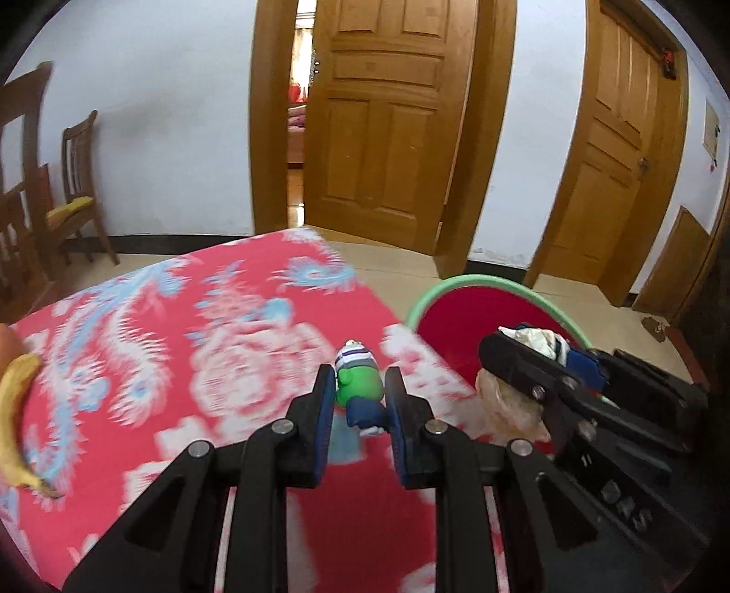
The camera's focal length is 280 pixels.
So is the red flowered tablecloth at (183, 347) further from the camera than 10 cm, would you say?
Yes
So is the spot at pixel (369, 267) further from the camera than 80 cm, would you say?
Yes
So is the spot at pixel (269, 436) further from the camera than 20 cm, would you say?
No
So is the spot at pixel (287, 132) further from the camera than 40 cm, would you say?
Yes
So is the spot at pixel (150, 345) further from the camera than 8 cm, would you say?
Yes
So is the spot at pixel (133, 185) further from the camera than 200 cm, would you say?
No
